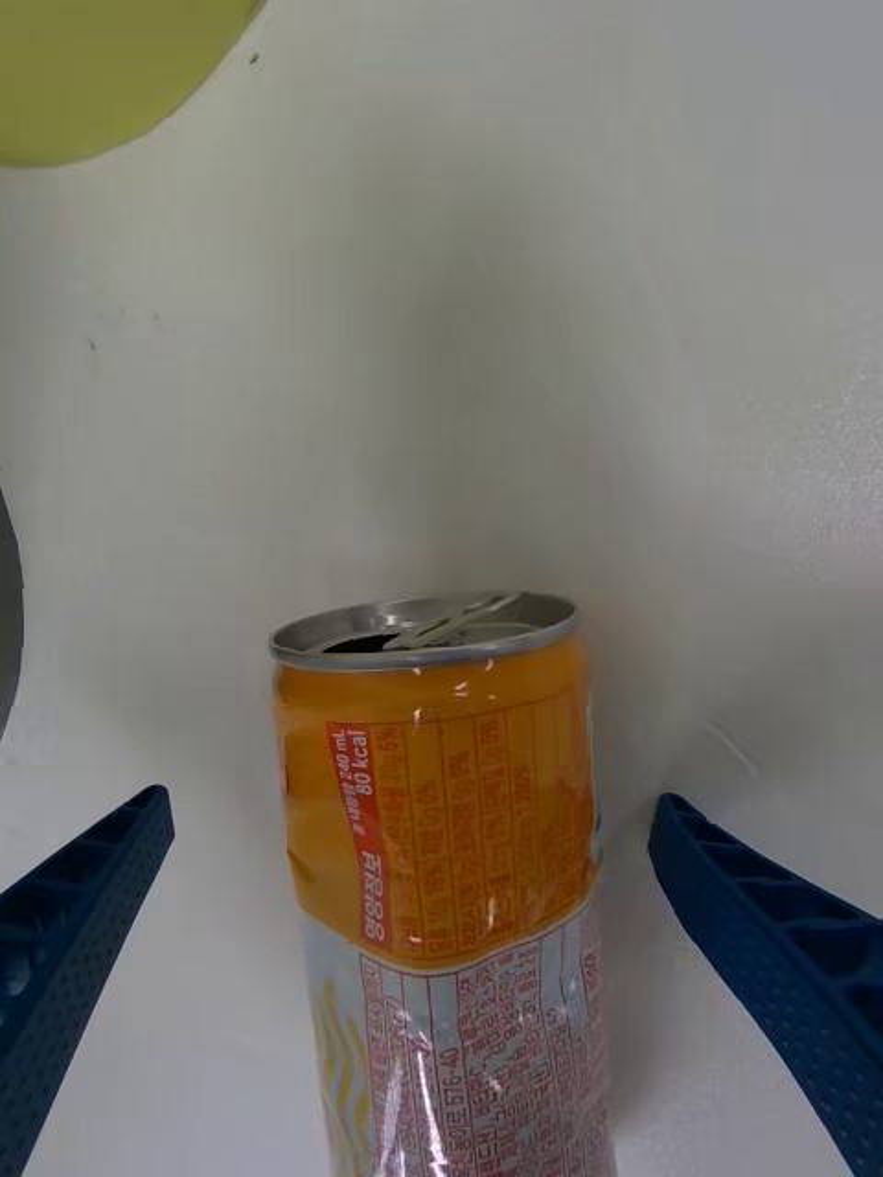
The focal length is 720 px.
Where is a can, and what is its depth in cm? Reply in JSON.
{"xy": [444, 828], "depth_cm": 9.9}
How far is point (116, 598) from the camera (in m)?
0.18
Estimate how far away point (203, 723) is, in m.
0.18
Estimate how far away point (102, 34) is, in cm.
13.1
